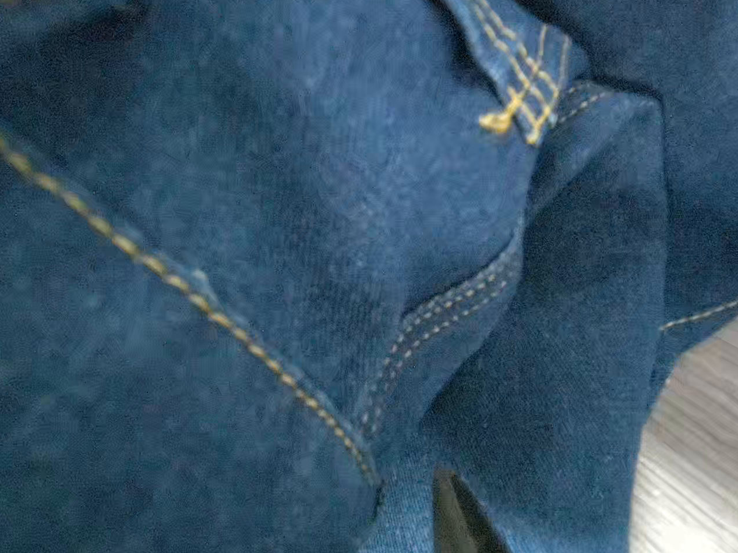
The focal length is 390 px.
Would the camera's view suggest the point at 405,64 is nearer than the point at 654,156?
Yes

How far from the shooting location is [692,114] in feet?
0.383

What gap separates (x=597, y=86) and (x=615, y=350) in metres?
0.074

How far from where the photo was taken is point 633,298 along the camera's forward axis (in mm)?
121

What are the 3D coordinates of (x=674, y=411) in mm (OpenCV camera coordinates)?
(100, 41, 132)

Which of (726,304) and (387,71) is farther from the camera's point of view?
(726,304)

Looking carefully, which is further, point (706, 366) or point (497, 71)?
point (706, 366)

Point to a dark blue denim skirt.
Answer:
(249, 274)

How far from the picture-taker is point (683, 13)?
11.2 centimetres

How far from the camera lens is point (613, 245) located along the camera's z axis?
4.72 inches

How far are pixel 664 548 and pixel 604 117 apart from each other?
0.420 ft

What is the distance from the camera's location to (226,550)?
0.234 ft

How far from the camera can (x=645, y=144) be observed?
0.114m

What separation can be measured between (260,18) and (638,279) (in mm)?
123

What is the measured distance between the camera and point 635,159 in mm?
114

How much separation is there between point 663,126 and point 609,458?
0.095 m

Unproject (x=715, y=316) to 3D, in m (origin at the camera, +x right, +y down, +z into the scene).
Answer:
(0.111, 0.012, 0.128)

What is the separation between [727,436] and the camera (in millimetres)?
125
